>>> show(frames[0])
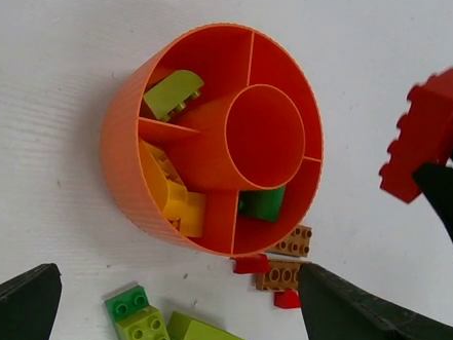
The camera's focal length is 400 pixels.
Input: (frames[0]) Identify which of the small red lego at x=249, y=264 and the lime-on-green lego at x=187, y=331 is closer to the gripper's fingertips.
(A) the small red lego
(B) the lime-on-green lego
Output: (B)
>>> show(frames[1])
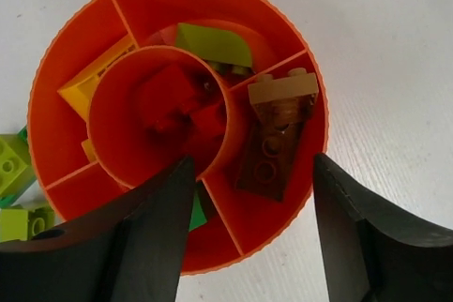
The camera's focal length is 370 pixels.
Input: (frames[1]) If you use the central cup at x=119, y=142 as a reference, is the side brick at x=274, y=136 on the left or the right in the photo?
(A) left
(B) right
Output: (B)
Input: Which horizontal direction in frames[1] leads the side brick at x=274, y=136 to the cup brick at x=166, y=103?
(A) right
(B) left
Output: (B)
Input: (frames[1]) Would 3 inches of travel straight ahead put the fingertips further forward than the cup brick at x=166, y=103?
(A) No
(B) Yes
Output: (B)
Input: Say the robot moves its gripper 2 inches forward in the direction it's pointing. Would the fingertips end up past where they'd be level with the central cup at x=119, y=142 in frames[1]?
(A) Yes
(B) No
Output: (A)
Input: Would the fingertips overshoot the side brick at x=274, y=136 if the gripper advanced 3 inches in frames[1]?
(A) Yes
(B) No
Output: (A)
